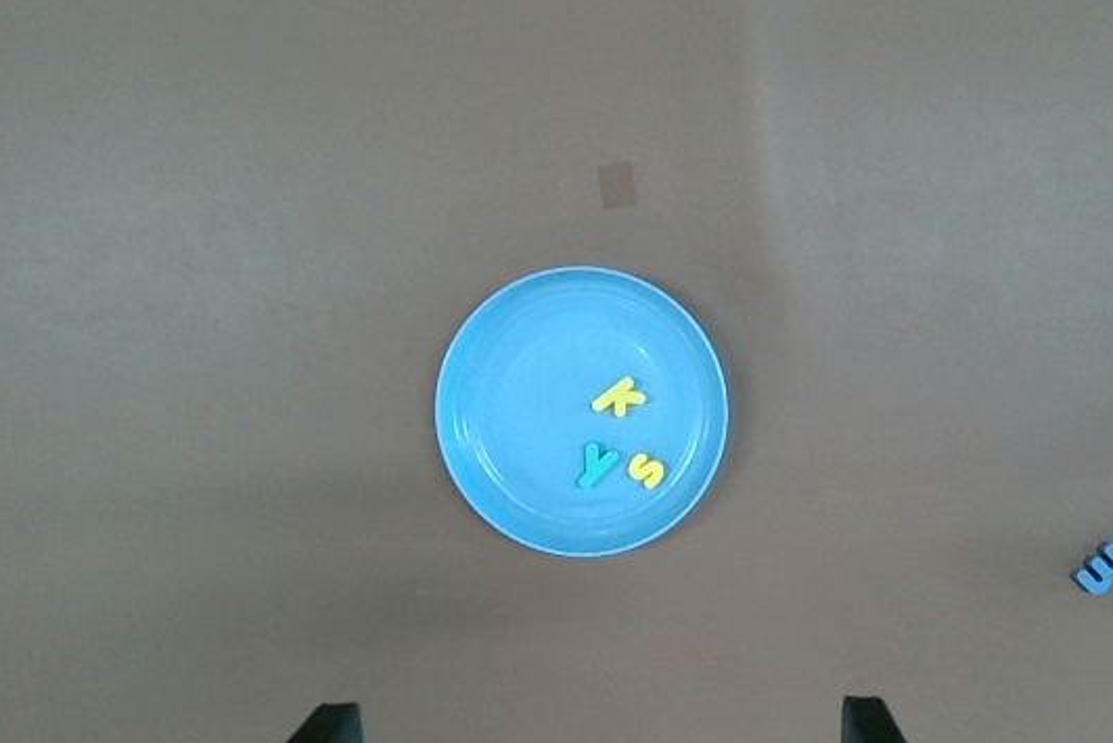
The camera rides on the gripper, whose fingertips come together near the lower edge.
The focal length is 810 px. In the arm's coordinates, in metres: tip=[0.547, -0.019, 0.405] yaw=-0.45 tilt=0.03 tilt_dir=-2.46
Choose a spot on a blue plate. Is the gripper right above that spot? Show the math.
Blue plate: at (532, 363)
Where the gripper would land: (651, 430)
Gap right in the image: about -0.081 m
Gap up in the image: about 0.049 m
Image right, in the arm's axes = (cos(yaw), sin(yaw)) = (cos(-0.45), sin(-0.45)) = (0.900, -0.435)
Image up, in the arm's axes = (-sin(yaw), cos(yaw)) = (0.435, 0.900)
Move = gap right * image right + gap up * image up = -0.081 * (0.900, -0.435) + 0.049 * (0.435, 0.900) = (-0.052, 0.079) m
Target = tip + move = (0.547, -0.019) + (-0.052, 0.079) = (0.495, 0.060) m
Length of the move = sqrt((-0.052)^2 + 0.079^2) = 0.095 m
Lined up (within 0.02 m)? 0.095 >= 0.02, so no
